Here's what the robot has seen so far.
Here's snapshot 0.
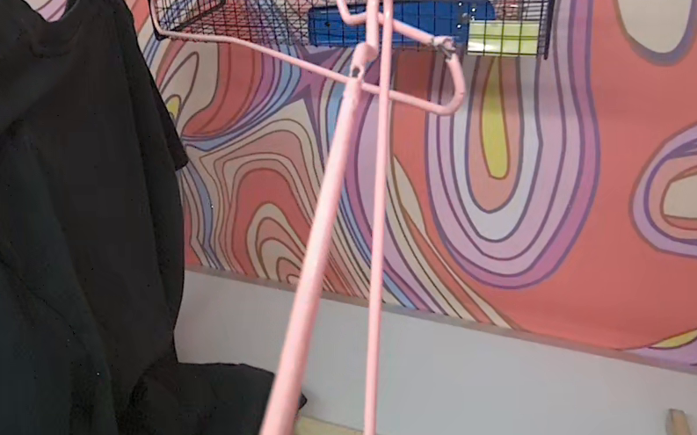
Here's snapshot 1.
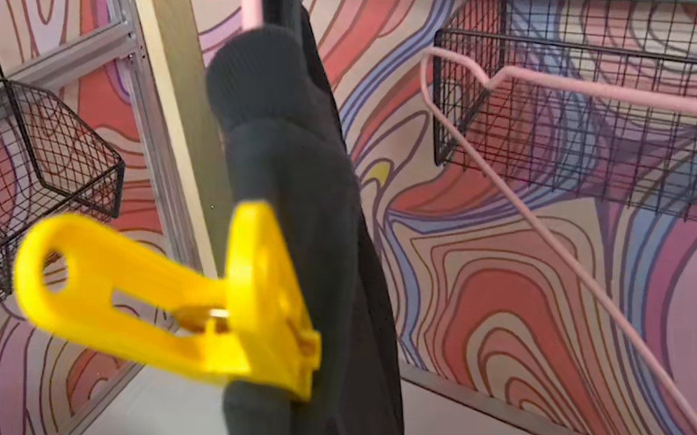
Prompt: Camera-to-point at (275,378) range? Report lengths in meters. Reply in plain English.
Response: Estimated at 0.090 metres.

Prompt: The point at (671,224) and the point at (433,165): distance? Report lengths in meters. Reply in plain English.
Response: It's about 0.206 metres.

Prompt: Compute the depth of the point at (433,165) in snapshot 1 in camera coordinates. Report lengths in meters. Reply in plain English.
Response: I'd say 0.619 metres.

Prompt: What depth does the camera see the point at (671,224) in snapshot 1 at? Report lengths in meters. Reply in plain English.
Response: Looks like 0.548 metres.

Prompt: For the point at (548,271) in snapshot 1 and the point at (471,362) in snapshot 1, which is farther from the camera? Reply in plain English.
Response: The point at (471,362) in snapshot 1 is further away.

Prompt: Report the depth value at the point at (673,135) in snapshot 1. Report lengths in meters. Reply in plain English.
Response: I'd estimate 0.504 metres.

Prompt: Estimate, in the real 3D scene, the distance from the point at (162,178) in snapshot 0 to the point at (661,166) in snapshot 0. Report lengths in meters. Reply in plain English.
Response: 0.529 metres or so.

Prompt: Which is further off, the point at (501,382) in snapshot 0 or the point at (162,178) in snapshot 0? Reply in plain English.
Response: The point at (501,382) in snapshot 0, it's more distant.

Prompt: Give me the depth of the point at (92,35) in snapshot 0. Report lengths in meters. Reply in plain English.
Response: Somewhere near 0.492 metres.

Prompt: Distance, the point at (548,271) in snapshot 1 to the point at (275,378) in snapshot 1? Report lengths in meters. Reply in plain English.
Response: ~0.572 metres

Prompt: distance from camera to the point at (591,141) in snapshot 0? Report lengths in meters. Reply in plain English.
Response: The depth is 0.680 metres.

